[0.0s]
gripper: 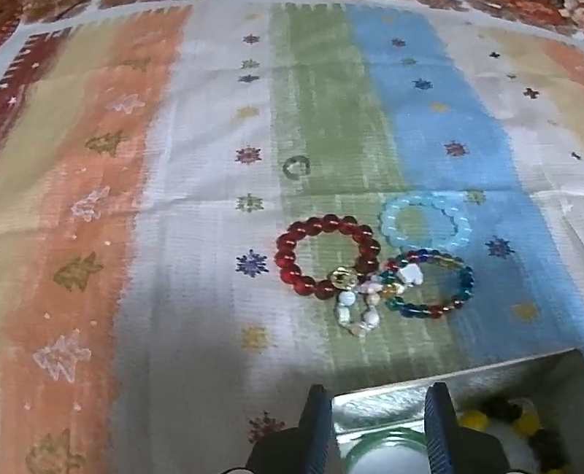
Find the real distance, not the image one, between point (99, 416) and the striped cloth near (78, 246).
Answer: It comes to 14 cm.
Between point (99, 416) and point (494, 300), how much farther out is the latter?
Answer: My estimate is 7 cm.
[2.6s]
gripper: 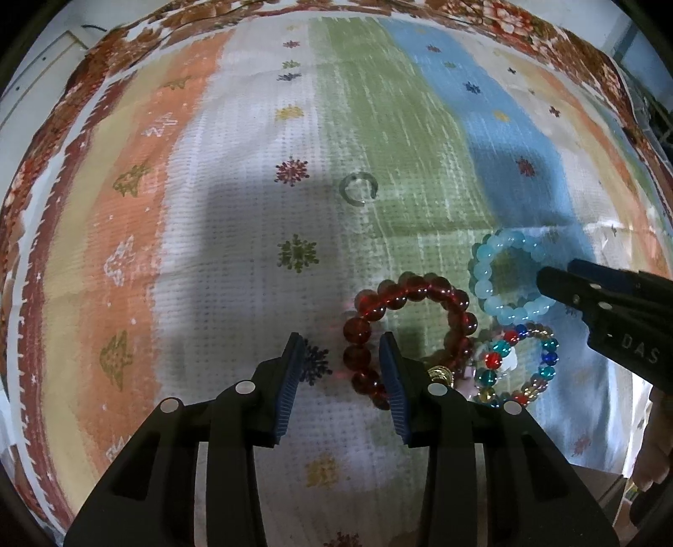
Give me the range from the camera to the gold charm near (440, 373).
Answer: It's 12 cm away.
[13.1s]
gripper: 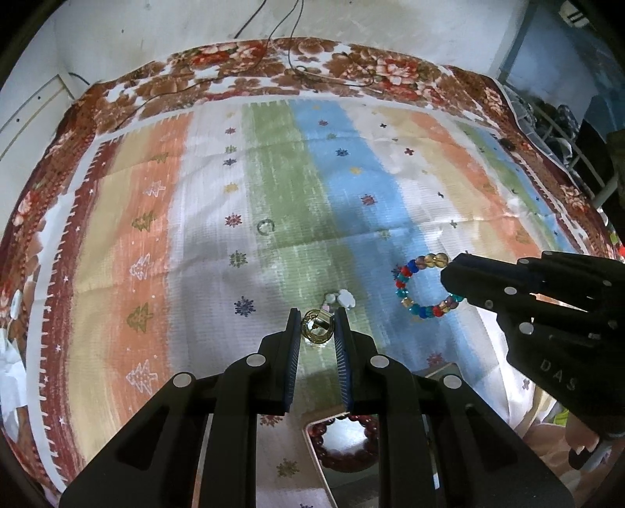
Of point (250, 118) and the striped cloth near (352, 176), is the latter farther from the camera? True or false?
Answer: False
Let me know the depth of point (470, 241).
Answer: Somewhere near 34 cm.
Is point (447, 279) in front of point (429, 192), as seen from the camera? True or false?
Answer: True
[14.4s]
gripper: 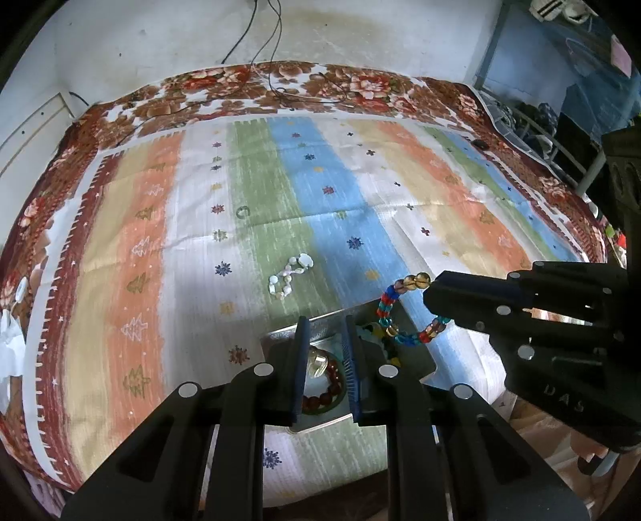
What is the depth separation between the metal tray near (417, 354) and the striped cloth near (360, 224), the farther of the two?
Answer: I'd say 16 cm.
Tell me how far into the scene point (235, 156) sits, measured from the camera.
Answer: Estimated at 46 cm.
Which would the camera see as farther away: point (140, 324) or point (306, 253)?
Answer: My answer is point (306, 253).
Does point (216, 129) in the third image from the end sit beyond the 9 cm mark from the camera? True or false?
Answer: True
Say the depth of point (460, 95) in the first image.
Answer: Maybe 47 cm.
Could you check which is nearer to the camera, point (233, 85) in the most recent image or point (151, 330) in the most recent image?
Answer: Point (151, 330) in the most recent image is the nearer one.
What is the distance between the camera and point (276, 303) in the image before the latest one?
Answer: 26 cm or so.
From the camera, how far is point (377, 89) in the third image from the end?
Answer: About 18 cm.
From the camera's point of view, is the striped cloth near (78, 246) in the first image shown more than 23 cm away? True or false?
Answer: True
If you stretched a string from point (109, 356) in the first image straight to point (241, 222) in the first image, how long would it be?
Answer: Roughly 14 cm.
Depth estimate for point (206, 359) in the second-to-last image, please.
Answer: It's roughly 21 cm from the lens.
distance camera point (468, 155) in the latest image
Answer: Estimated at 67 cm.
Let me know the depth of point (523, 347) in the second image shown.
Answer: Somewhere near 13 cm.
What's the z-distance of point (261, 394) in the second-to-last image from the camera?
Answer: The camera is 7 cm from point (261, 394) in the second-to-last image.
